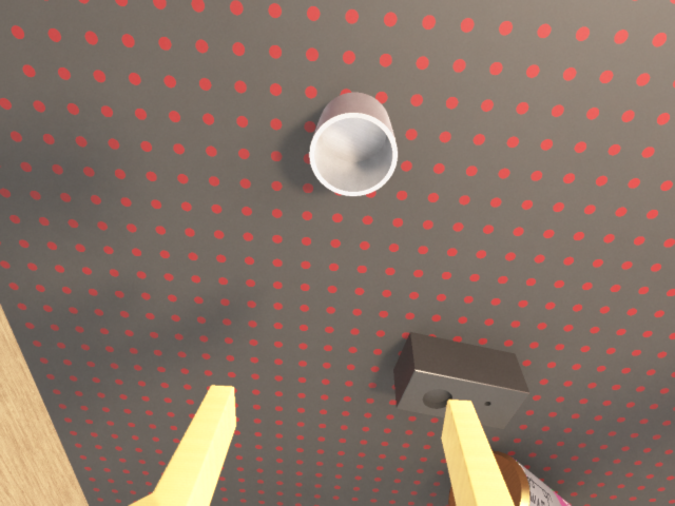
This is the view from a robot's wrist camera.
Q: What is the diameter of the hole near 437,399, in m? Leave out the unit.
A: 0.020
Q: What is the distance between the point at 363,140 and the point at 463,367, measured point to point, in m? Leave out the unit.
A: 0.167
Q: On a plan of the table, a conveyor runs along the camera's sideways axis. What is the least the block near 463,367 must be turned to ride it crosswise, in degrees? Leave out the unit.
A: 80
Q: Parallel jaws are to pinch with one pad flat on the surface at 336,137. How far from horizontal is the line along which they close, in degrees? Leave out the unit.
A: 90
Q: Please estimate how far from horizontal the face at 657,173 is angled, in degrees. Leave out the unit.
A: 0
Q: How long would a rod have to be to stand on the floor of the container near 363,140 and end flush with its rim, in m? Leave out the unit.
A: 0.035
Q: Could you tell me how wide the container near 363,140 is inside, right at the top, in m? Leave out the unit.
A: 0.037
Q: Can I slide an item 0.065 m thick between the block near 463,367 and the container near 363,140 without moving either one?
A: Yes
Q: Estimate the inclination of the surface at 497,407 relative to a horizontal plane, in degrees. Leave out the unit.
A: 0
